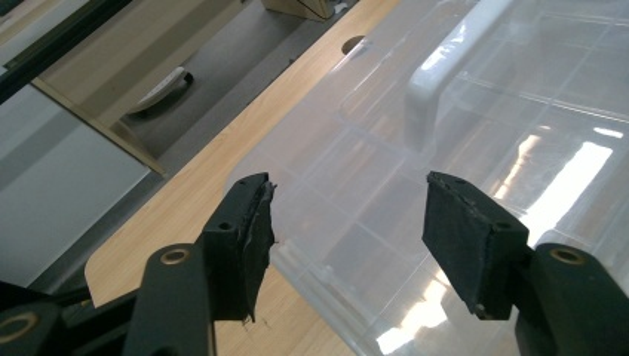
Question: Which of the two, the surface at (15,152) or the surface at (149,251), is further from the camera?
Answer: surface at (15,152)

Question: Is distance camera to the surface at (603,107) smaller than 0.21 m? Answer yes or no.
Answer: no

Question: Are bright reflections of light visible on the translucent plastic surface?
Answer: Yes, bright reflections are visible on it.

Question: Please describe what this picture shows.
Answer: Two black gripper fingers are positioned above a translucent plastic object with a raised handle, which rests on a light wooden surface.

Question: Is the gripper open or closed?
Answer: It is open.

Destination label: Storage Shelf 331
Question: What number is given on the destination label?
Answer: The number given on the destination label is 331.

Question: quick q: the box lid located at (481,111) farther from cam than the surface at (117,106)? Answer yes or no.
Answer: no

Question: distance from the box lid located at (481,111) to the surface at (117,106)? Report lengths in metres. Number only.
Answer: 1.360

